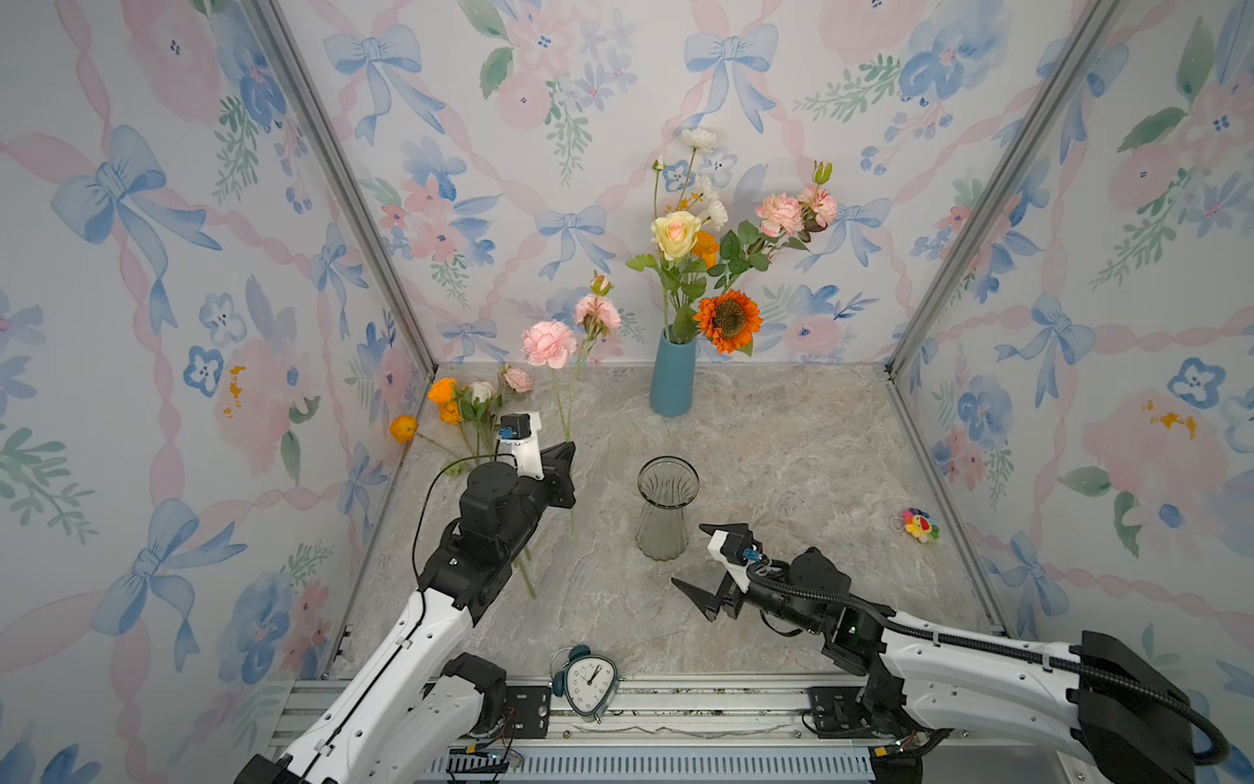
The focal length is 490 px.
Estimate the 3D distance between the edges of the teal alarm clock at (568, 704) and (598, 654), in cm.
8.0
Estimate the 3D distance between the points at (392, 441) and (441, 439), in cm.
12.2
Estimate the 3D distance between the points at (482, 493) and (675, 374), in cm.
63.2
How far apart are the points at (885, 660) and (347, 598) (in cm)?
91.4
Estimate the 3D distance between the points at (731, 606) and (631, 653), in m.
0.251
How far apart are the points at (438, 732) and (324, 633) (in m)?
0.446
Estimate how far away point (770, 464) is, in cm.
105.7
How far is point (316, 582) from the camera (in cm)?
83.4
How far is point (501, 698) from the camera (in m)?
0.678
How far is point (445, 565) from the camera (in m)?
0.552
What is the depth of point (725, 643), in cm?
82.8
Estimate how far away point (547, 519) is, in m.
0.971
